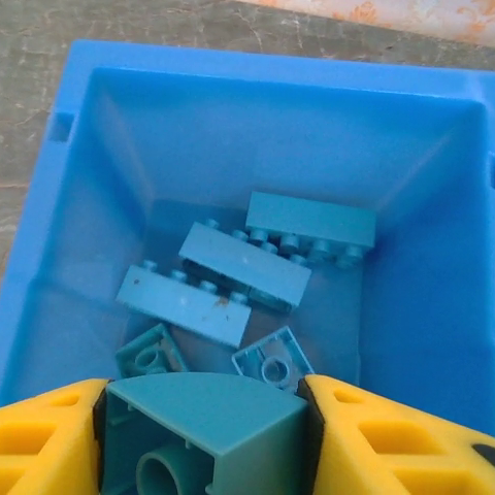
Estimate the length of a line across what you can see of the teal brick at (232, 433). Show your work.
Real size: about 4.1 cm
Edges: (104, 433), (308, 433)
Apparent size = 308 - 104 = 204 px
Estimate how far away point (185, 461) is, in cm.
6.9
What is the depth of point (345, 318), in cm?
21.8
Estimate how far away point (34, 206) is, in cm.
13.0
